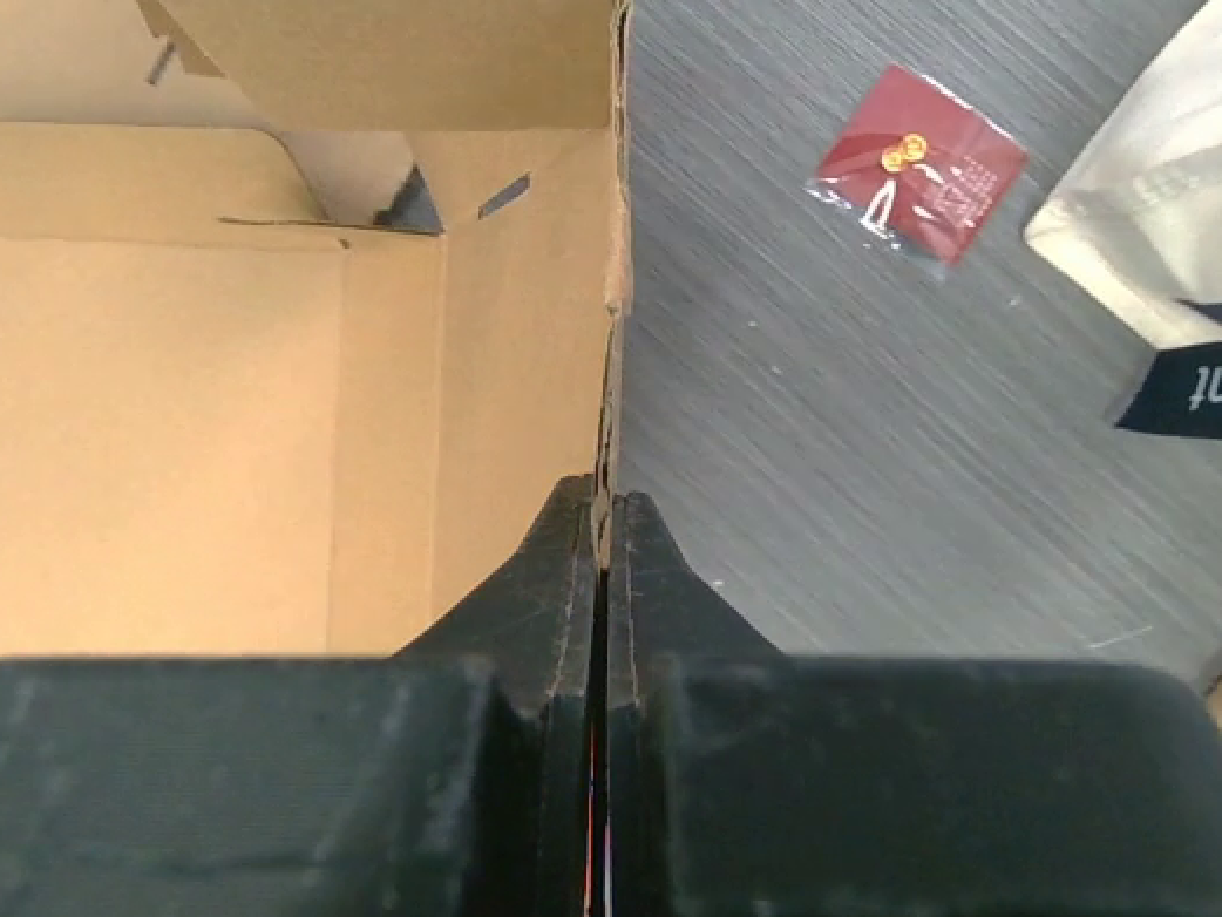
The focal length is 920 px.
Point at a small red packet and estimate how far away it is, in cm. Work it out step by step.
Location: (922, 165)
Edges: (851, 122), (988, 217)
Size in the image = √((988 − 851)² + (217 − 122)²) = 167 px
Real size ≈ 6.9 cm
Depth = focal length × real size ÷ size in the image = 920 × 6.9 ÷ 167 = 38.0 cm
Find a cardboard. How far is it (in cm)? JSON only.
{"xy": [186, 416], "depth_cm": 35.4}
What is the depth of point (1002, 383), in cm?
37.8
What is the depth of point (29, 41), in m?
0.37
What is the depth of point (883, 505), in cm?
37.8
